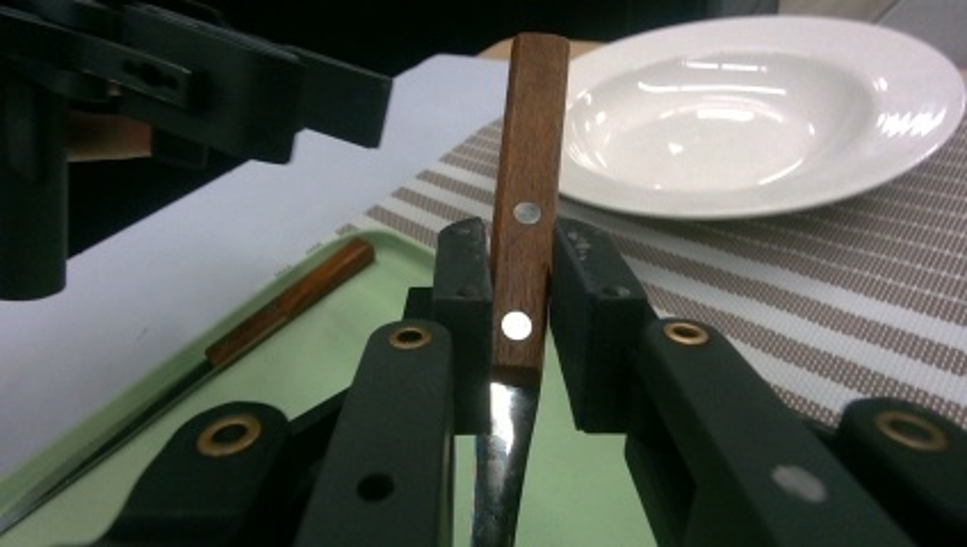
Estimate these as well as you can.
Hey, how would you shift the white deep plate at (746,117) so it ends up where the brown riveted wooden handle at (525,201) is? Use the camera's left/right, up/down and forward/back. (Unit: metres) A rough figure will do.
left: 0.15 / down: 0.08 / back: 0.19
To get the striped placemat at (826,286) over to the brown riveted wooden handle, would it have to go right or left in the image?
left
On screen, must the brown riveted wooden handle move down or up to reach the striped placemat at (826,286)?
down
